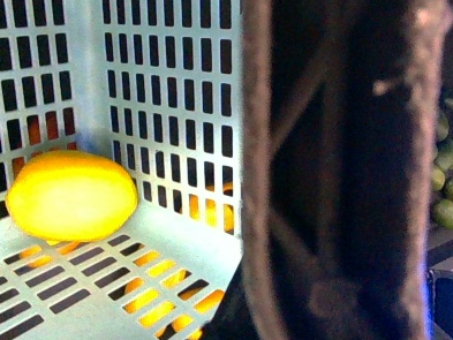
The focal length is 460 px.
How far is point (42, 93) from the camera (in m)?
0.308
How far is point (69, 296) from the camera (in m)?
0.262
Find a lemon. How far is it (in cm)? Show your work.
Location: (74, 194)
Endpoints: (6, 197), (137, 197)
Size in the image = 137 − 6 = 131 px
Real size ≈ 8.0 cm
Depth = focal length × real size / size in the image = 460 × 8.0 / 131 = 28.1 cm
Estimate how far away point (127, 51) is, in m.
0.303
